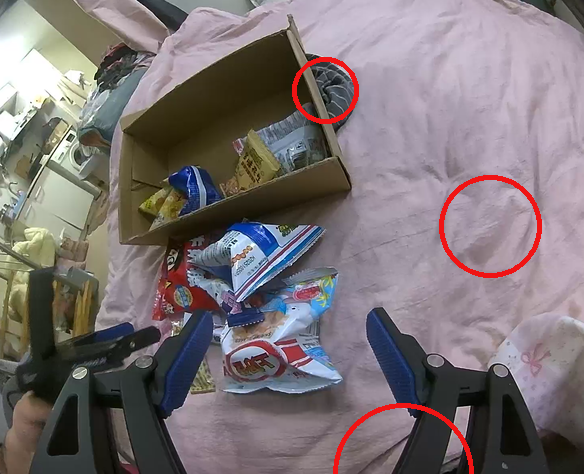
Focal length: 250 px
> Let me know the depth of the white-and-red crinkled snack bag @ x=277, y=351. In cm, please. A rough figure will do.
about 15 cm
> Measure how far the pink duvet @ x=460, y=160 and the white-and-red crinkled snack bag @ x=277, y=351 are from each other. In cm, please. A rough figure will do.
about 25 cm
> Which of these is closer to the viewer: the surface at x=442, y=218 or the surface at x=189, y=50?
the surface at x=442, y=218
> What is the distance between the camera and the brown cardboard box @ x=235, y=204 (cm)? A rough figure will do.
about 23 cm
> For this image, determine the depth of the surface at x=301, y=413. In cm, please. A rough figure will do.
about 16 cm
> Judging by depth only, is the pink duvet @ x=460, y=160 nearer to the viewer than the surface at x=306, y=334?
no
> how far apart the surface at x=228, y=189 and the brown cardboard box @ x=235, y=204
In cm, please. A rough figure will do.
about 8 cm
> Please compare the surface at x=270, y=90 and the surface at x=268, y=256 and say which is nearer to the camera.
the surface at x=268, y=256
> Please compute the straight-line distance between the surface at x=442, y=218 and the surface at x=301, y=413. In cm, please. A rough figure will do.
about 21 cm
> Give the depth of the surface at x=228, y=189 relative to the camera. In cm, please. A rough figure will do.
about 30 cm
